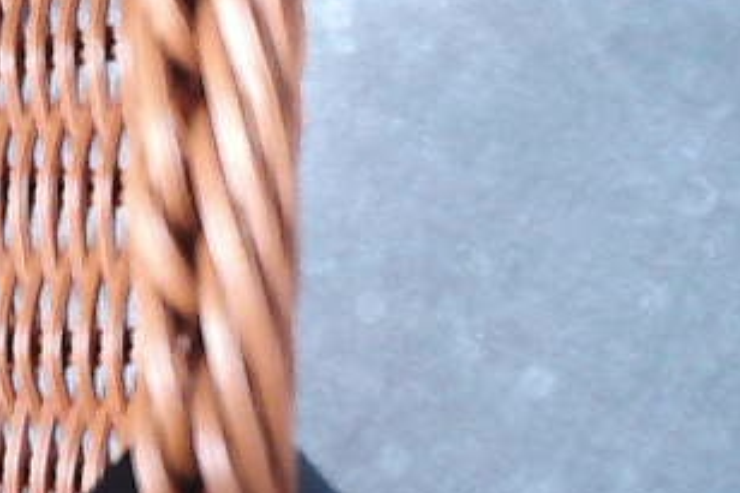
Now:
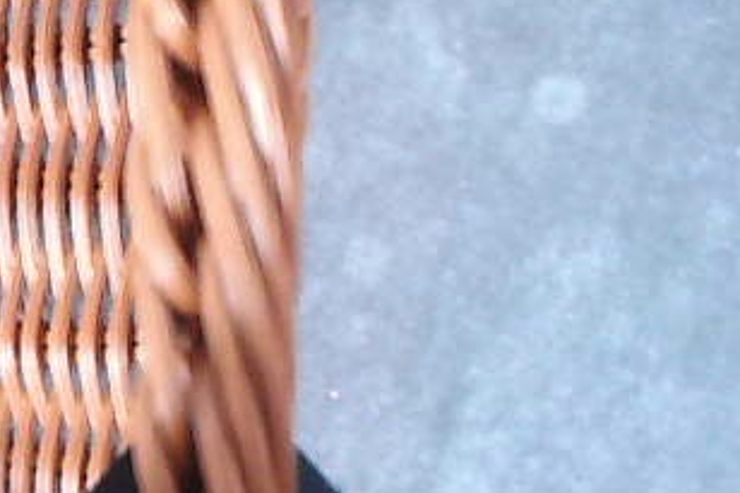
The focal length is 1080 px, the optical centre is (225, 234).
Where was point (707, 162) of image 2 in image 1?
[625, 439]
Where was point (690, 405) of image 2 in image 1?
out of view
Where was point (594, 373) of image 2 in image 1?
out of view
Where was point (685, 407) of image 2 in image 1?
out of view
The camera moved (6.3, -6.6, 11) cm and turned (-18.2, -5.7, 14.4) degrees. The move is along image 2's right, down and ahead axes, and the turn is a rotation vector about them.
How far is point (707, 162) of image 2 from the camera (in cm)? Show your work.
Same point in image 1: (625, 439)
Lens distortion: small
Corrected for the turn = (625, 439) rotated by (18.2, 5.7, -14.4) degrees = (751, -28)
Disparity in y = -28 − 162 = -190 px
Pixels from centre = -28 − 234 = -262 px
Depth = (focal length × move down − pixels from centre × move ahead) / disparity = (1080 × (-6.6) − (-262) × 11) / (-190) = (-7128 − (-2882)) / (-190) = -4246 / (-190) = 22.3 cm
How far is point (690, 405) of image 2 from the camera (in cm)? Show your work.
Same point in image 1: out of view, so can't triangulate
Depth by eye ≈ 22.5 cm
